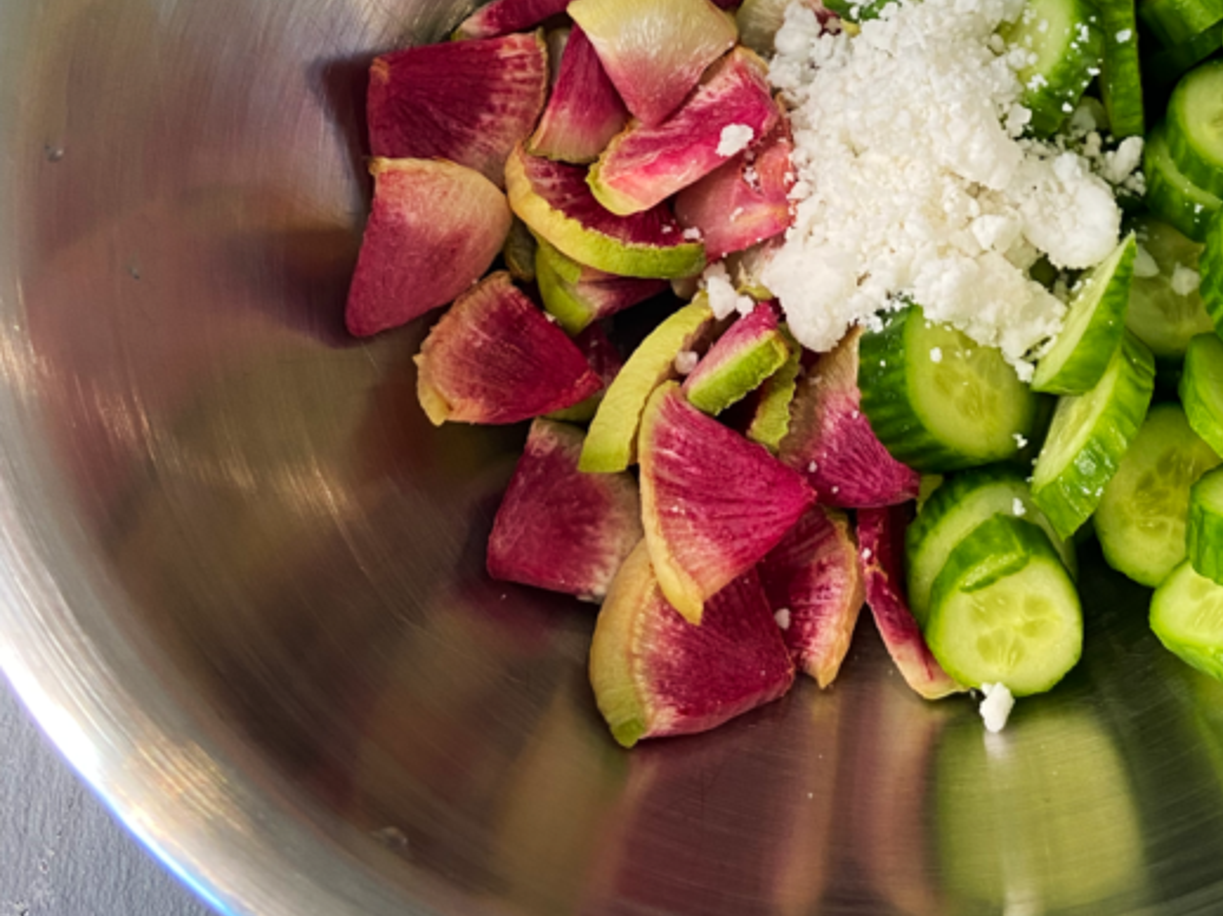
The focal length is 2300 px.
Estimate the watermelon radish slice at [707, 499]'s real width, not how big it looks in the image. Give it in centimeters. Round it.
3
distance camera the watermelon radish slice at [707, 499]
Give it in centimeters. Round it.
38
